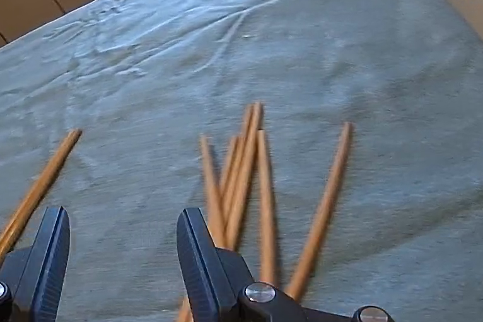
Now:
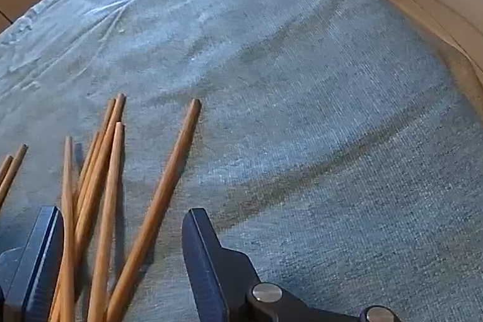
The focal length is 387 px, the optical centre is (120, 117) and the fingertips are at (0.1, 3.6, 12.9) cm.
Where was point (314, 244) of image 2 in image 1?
[465, 267]
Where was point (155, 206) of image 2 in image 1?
[321, 221]
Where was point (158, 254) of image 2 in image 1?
[320, 268]
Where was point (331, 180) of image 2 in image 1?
[474, 215]
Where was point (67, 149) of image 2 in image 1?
[205, 149]
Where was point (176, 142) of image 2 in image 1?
[334, 161]
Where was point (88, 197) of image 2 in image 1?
[238, 202]
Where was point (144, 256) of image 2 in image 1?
[310, 269]
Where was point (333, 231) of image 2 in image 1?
[477, 257]
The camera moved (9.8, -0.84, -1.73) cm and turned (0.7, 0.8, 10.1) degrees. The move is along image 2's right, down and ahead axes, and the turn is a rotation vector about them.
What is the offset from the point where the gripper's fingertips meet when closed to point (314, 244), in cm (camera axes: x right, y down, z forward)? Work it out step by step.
Same point in image 1: (465, 267)
Lens distortion: too large to triangulate
Depth by eye ≈ 14.2 cm
Right of the camera ≈ 8.2 cm
Down from the camera ≈ 5.4 cm
From the fingertips = (right, down, depth) − fingertips = (8.2, 5.4, 14.2) − (0.1, 3.6, 12.9) = (8.1, 1.8, 1.3) cm
If I closed now, would that point be between the fingertips? no
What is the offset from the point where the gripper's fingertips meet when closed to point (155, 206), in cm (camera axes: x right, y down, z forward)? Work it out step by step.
Same point in image 1: (321, 221)
Lens distortion: too large to triangulate
Depth by eye ≈ 20.7 cm
Right of the camera = (x − centre x) × depth / focal length = (155 − 120) × 20.7 / 387 = 1.9 cm
Down from the camera = (y − centre y) × depth / focal length = (206 − 117) × 20.7 / 387 = 4.8 cm
From the fingertips = (right, down, depth) − fingertips = (1.9, 4.8, 20.7) − (0.1, 3.6, 12.9) = (1.8, 1.2, 7.8) cm
If I closed now, would that point be between the fingertips? no
